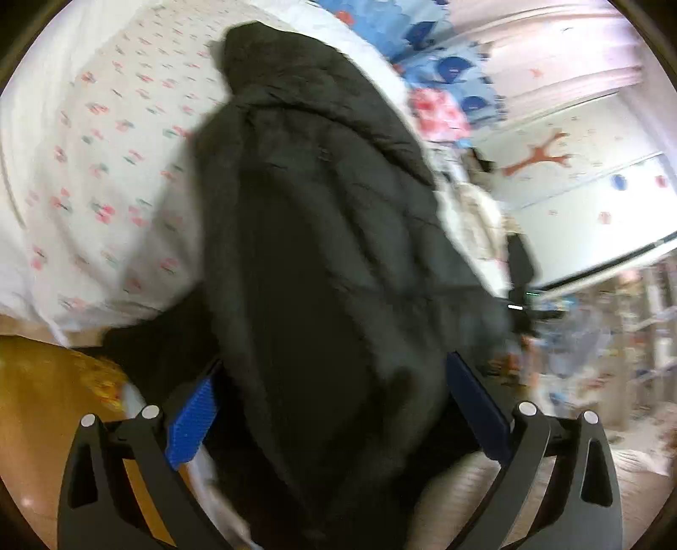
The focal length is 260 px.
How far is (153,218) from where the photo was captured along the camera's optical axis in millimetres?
145

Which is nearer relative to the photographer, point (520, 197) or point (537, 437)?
point (537, 437)

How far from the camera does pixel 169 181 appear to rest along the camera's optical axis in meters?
0.157

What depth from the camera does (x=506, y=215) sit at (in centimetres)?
152.9

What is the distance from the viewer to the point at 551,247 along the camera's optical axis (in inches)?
52.19

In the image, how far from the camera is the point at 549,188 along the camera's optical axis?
1.289 m

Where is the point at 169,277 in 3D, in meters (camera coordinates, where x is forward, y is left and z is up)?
(0.157, 0.120, 0.005)

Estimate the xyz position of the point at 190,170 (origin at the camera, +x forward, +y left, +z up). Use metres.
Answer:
(0.171, 0.120, 0.091)

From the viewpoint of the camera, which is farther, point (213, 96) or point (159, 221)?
point (213, 96)

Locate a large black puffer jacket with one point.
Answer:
(321, 236)

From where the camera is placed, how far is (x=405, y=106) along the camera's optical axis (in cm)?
87.2

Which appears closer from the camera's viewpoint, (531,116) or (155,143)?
(155,143)

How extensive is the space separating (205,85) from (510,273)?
5.377ft

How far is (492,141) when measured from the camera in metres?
1.505

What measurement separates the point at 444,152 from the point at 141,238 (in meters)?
1.226

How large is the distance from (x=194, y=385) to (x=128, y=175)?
160 millimetres

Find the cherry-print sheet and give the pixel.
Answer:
(105, 140)

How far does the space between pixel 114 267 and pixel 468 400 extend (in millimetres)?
207

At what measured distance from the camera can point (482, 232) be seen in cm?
86.9
